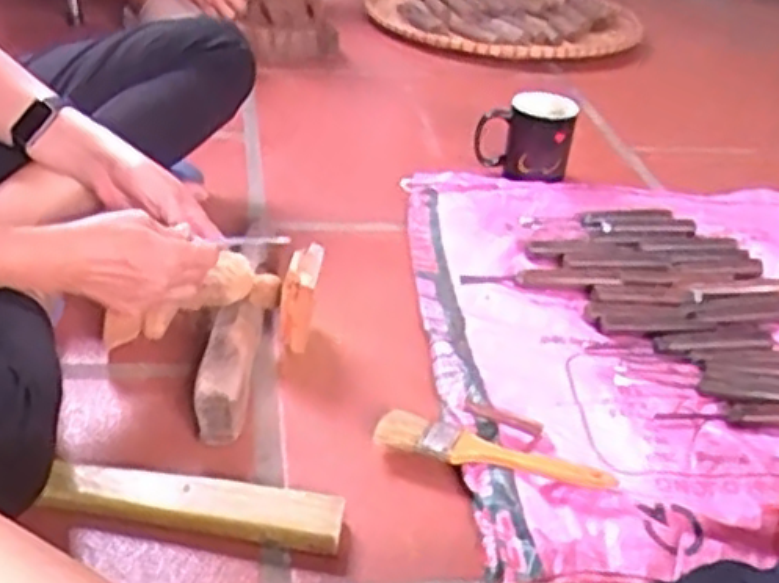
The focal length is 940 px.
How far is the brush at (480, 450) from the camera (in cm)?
72.6
